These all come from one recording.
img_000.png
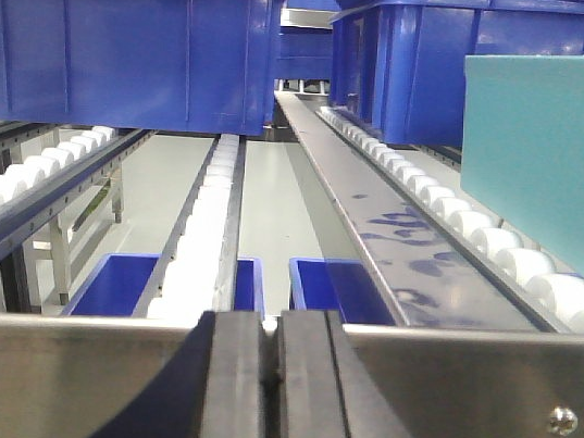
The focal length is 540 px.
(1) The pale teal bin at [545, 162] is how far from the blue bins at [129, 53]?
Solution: 0.450 m.
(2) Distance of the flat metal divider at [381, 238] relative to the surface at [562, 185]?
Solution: 0.100 m.
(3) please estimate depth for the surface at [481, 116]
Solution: 0.404 m.
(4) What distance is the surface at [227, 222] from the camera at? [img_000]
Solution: 0.348 m.
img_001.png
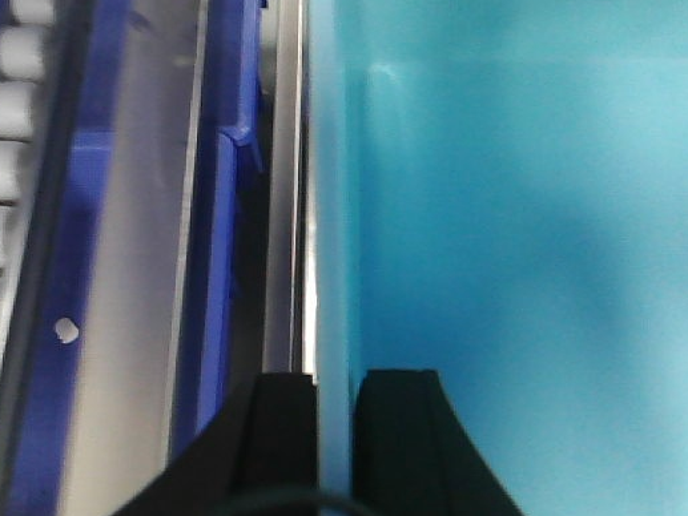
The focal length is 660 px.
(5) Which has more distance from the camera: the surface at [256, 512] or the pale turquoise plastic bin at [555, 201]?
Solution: The pale turquoise plastic bin at [555, 201].
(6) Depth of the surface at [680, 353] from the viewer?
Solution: 0.202 m.
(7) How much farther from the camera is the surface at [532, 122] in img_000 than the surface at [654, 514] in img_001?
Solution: 0.132 m.
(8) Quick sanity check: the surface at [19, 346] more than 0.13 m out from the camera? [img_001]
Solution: Yes.
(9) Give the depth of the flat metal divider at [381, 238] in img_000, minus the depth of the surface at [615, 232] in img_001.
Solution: 0.096 m.
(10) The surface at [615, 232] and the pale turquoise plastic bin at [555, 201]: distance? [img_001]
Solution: 0.020 m.
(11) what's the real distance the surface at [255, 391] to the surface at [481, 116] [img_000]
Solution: 0.364 m.
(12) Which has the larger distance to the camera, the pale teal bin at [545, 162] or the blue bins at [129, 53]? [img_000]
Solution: The blue bins.
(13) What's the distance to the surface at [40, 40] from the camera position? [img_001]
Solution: 0.327 m.
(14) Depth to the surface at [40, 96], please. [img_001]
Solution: 0.317 m.
